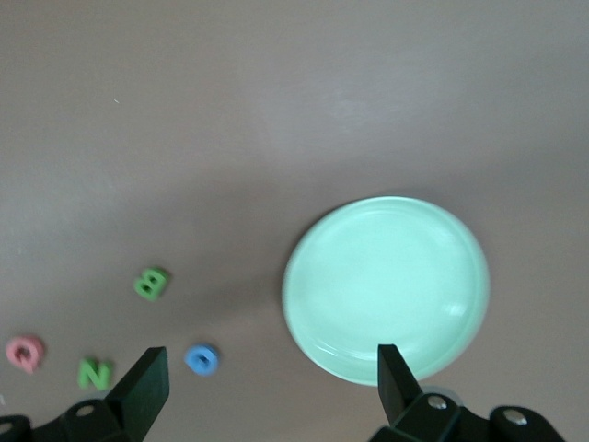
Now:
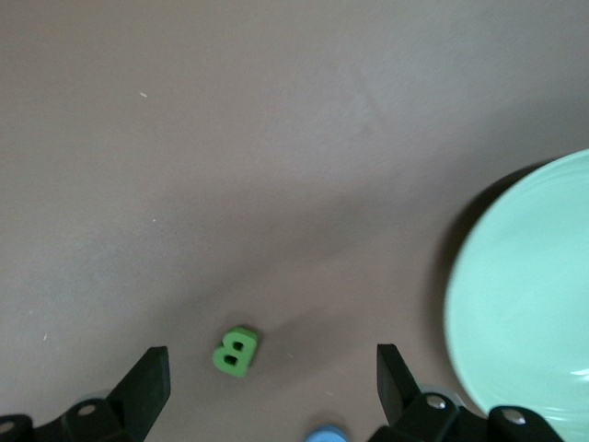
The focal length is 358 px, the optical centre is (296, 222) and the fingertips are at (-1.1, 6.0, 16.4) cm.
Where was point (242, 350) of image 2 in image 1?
[156, 284]
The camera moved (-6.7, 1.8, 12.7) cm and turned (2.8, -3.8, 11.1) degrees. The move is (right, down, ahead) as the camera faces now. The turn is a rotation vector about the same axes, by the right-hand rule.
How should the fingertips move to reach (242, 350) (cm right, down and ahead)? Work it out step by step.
Match in image 1: (156, 284)
Lens distortion: small
With the camera's turn undone = (156, 284) rotated by (-2.8, 3.8, -11.1) degrees = (197, 324)
Disparity in x = 197 - 242 = -45 px
Pixels from centre = 197 - 296 = -99 px
Depth = (focal length * move right - pixels from centre * move ahead) / disparity = (358 * (-6.7) - (-99) * 12.7) / (-45) = (-2398.6 - (-1257.3)) / (-45) = -1141.3 / (-45) = 25.4 cm
Right of the camera = (x - centre x) * depth / focal length = (242 - 296) * 25.4 / 358 = -3.8 cm
Down from the camera = (y - centre y) * depth / focal length = (350 - 222) * 25.4 / 358 = 9.1 cm
From the fingertips = (right, down, depth) - fingertips = (-3.8, 9.1, 25.4) - (-1.1, 6.0, 16.4) = (-2.7, 3.1, 9.0) cm
Between the fingers? no
